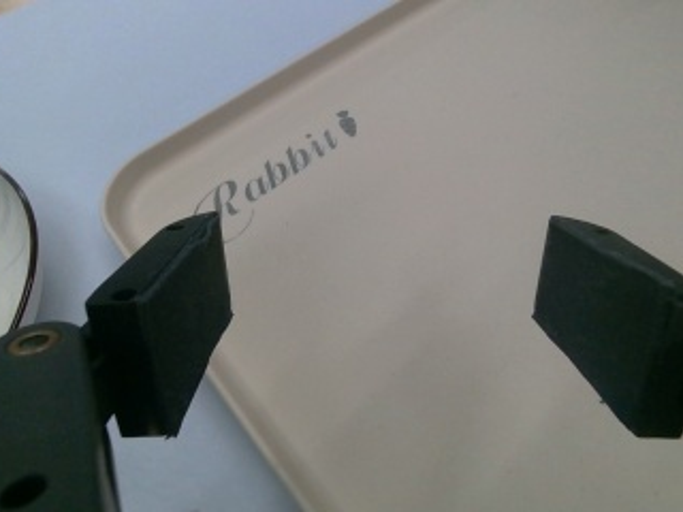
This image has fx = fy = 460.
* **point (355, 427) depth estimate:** 16.2 cm.
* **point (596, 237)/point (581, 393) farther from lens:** Point (581, 393).
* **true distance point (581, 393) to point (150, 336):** 14.7 cm.
